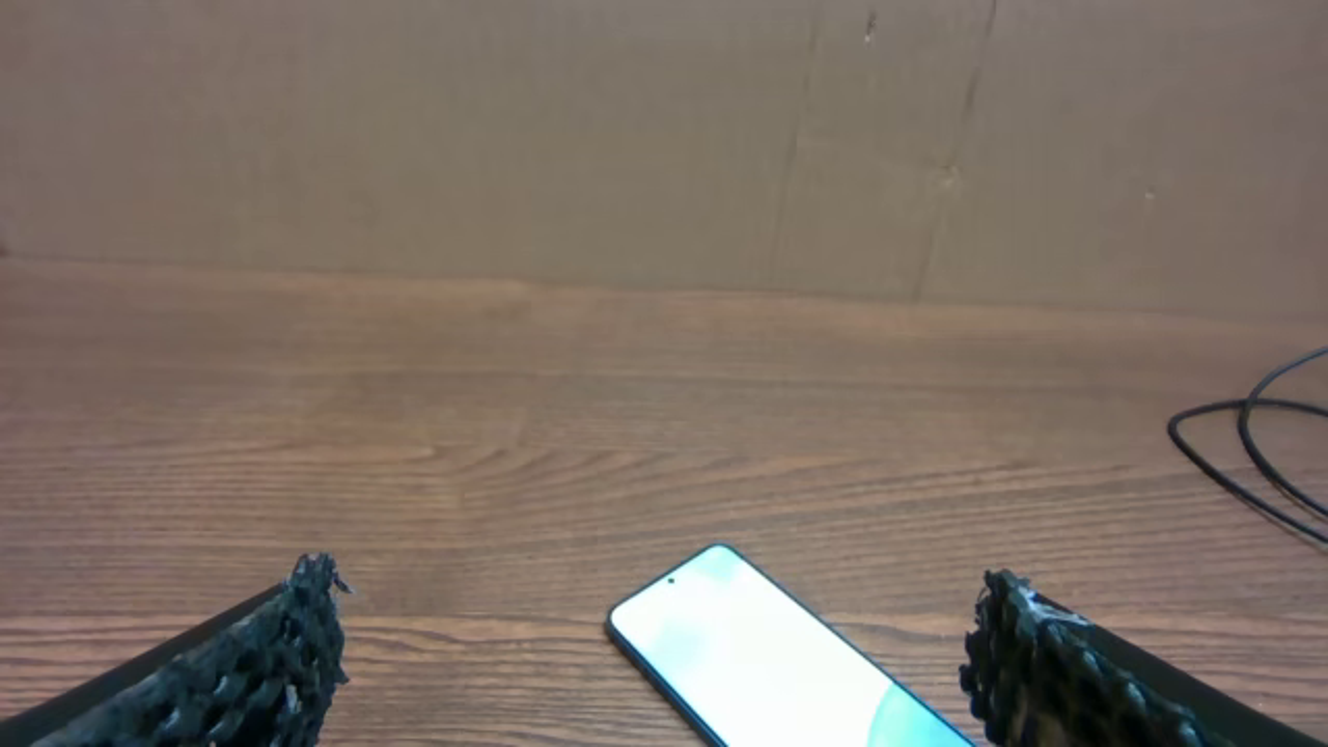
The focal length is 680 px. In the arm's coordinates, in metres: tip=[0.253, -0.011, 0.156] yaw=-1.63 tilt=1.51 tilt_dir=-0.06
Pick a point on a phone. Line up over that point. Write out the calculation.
Phone: at (762, 675)
Where the gripper would land: below the image
Error right in the image ≈ 0.056 m
Error up in the image ≈ 0.110 m
Image right, in the arm's axes = (cos(yaw), sin(yaw)) = (cos(-1.63), sin(-1.63)) = (-0.059, -0.998)
Image up, in the arm's axes = (-sin(yaw), cos(yaw)) = (0.998, -0.059)
Move = error right × image right + error up × image up = 0.056 × (-0.059, -0.998) + 0.110 × (0.998, -0.059) = (0.106, -0.062) m
Target = tip + move = (0.253, -0.011) + (0.106, -0.062) = (0.359, -0.073) m
Distance to move = √(0.106² + (-0.062)²) = 0.123 m
Already lined up (within 0.02 m)? 0.123 ≥ 0.02, so no
